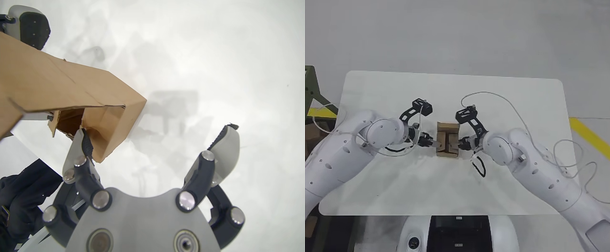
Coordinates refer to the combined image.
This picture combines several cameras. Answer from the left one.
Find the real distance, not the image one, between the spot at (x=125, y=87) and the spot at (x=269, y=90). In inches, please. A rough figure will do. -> 8 inches
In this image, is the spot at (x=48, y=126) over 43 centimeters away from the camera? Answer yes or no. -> no
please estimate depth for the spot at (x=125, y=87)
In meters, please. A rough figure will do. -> 0.17 meters
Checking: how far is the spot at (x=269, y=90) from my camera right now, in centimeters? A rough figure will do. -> 14 centimeters
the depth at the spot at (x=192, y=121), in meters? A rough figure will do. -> 0.17 meters
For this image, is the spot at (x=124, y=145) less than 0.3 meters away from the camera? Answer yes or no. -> yes
